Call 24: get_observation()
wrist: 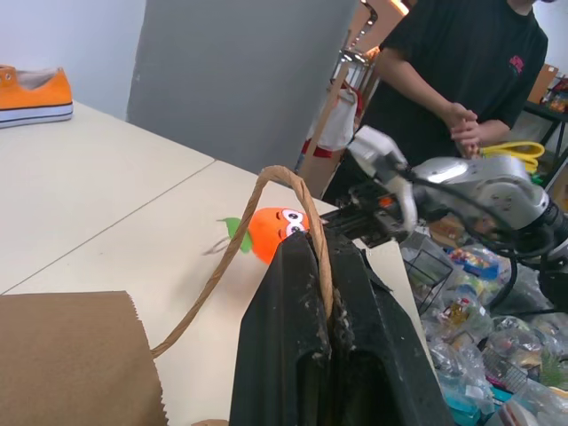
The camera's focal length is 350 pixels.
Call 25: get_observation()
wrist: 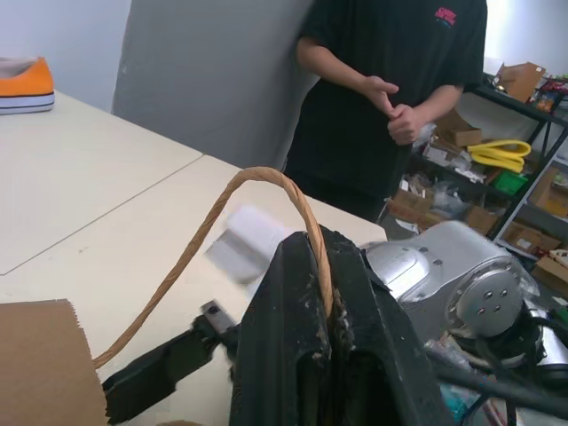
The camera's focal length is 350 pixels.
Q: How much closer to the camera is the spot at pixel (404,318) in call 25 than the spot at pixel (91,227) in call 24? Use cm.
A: 30.1 cm.
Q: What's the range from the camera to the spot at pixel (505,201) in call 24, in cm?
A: 33.1 cm.
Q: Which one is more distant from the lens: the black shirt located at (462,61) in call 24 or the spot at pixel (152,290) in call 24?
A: The black shirt located at (462,61) in call 24.
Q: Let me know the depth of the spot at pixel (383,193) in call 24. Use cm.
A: 32.3 cm.
